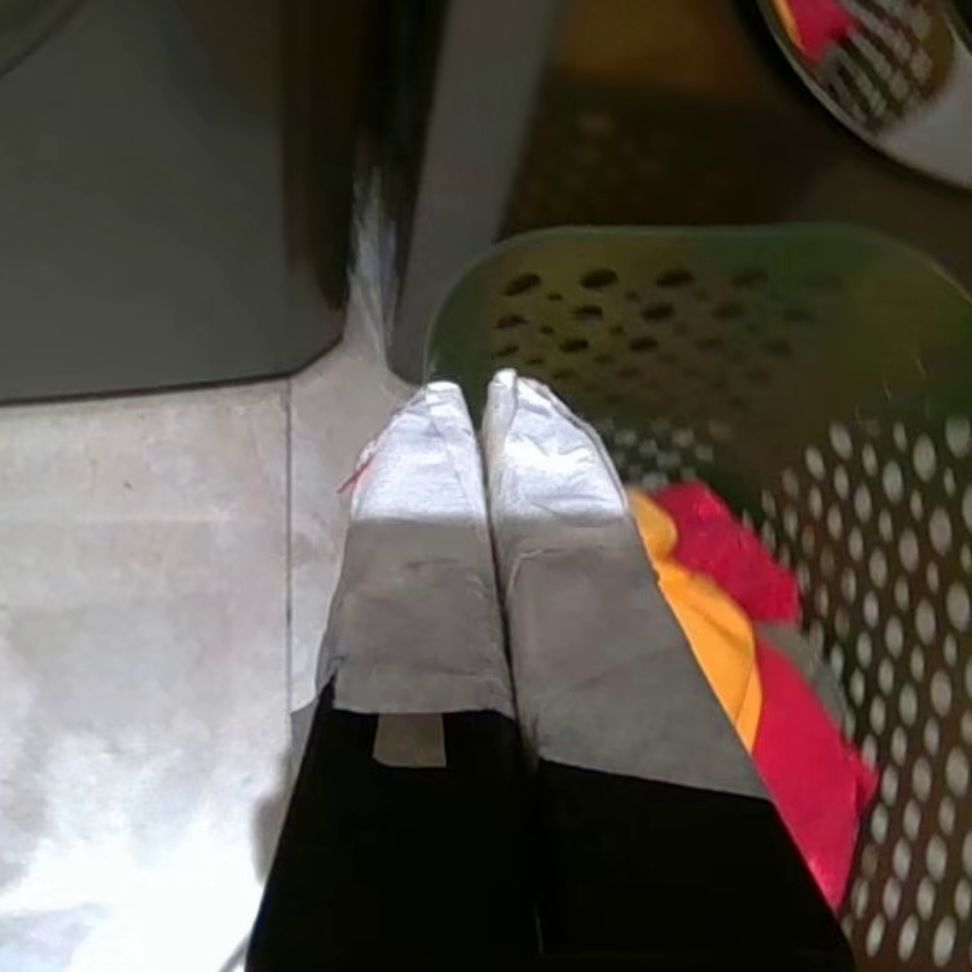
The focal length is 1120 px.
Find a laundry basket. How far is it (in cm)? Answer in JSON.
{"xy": [775, 358], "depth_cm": 63.9}
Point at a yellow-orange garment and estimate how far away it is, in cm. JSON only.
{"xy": [715, 623], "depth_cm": 60.3}
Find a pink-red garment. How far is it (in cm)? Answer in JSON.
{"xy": [715, 545], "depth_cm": 70.7}
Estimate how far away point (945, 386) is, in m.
0.557
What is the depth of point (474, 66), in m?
0.532
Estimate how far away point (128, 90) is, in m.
0.533
